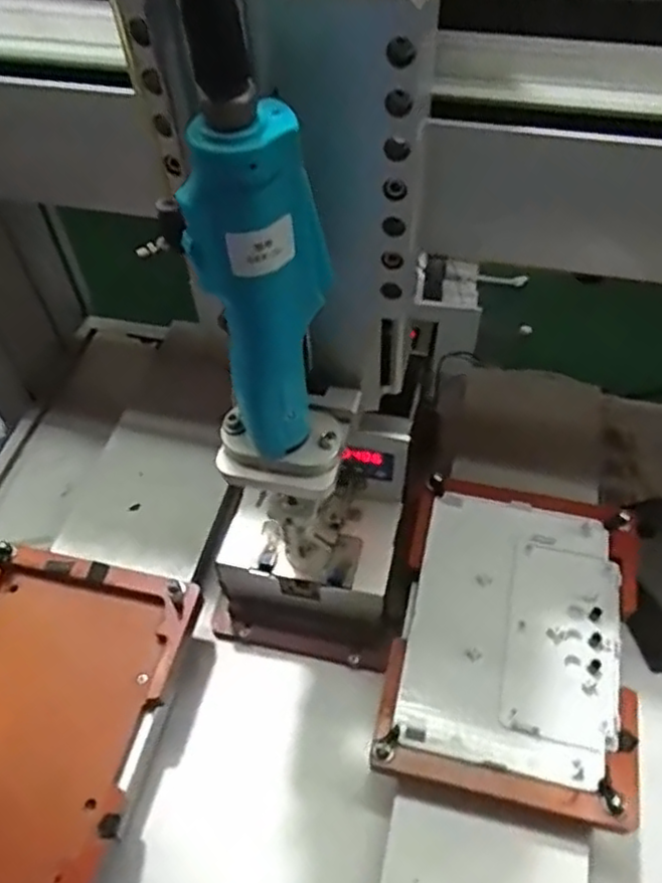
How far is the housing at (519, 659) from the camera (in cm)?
47.3
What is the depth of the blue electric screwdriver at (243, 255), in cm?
28.7
